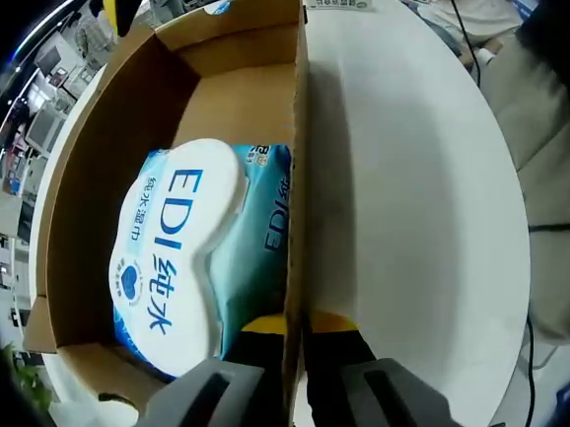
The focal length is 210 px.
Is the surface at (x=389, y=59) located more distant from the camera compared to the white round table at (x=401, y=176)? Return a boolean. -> true
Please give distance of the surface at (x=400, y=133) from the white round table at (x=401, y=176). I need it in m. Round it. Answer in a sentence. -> The segment joining the surface at (x=400, y=133) and the white round table at (x=401, y=176) has a length of 0.04 m.
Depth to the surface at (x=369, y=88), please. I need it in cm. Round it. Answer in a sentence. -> From the viewpoint of this photo, the surface at (x=369, y=88) is 16 cm away.
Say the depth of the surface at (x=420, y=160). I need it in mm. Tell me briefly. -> The surface at (x=420, y=160) is at a depth of 132 mm.
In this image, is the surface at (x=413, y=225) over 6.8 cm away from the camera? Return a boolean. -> true
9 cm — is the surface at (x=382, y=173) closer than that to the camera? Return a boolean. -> false
